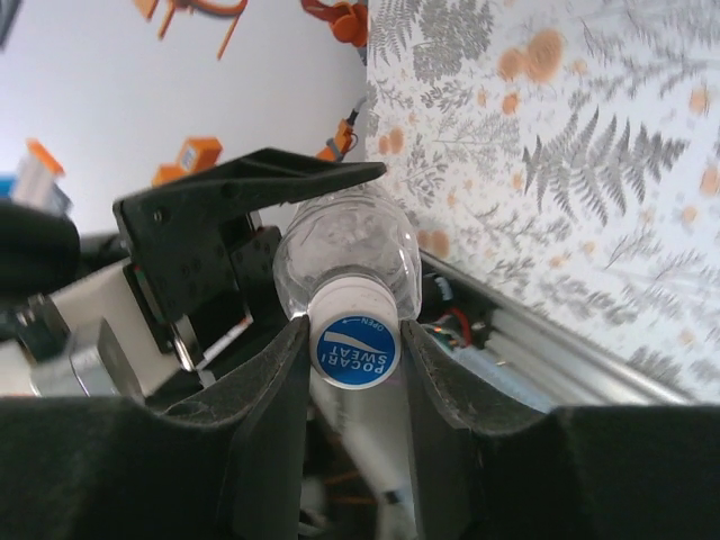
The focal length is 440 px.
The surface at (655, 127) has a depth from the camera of 34 cm.
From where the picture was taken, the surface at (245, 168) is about 23 cm away.
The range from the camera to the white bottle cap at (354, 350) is 11 cm.
